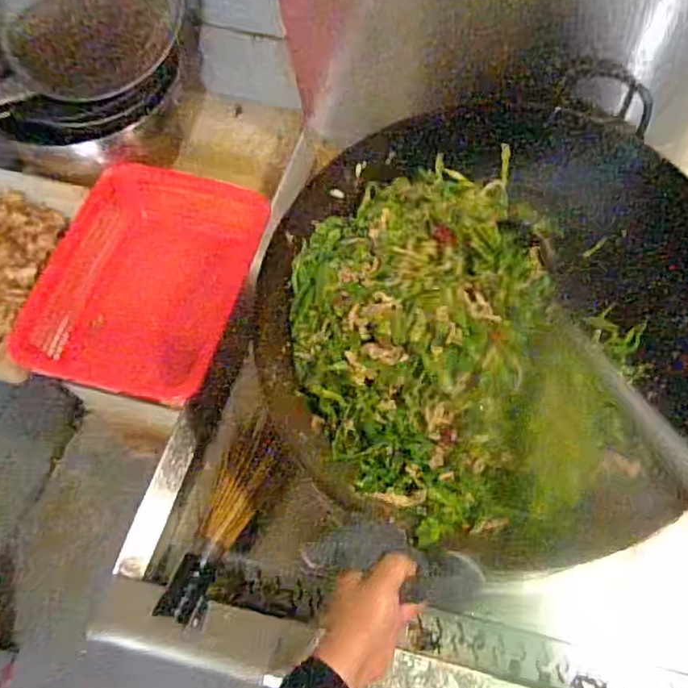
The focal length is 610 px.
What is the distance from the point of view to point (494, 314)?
646mm

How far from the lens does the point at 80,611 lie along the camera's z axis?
57.64 inches

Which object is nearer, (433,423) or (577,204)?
(433,423)

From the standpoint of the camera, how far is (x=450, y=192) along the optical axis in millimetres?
740

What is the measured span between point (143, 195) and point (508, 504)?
744 millimetres

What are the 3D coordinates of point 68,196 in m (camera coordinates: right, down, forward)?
(-0.425, -0.225, 1.071)

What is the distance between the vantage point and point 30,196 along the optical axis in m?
1.05

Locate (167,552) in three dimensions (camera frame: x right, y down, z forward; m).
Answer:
(-0.223, 0.271, 0.797)

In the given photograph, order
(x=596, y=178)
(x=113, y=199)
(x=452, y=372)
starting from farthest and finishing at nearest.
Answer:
(x=113, y=199) > (x=596, y=178) > (x=452, y=372)

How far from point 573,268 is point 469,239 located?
194mm

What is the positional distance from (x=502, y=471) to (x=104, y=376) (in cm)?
66.4

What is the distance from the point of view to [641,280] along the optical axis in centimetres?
72.9

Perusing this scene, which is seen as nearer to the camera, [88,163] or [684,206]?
[684,206]

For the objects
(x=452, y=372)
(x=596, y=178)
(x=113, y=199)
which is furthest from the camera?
(x=113, y=199)

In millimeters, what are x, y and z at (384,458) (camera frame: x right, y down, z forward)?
(46, 126, 652)

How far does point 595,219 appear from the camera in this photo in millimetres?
763

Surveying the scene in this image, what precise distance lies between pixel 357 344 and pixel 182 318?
45.9 cm

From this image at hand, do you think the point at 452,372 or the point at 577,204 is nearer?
the point at 452,372

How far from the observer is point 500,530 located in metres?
0.63

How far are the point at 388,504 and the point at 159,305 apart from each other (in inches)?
22.35

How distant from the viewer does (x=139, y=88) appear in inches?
41.91

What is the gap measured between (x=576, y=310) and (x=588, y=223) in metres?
0.11

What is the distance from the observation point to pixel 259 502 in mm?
764
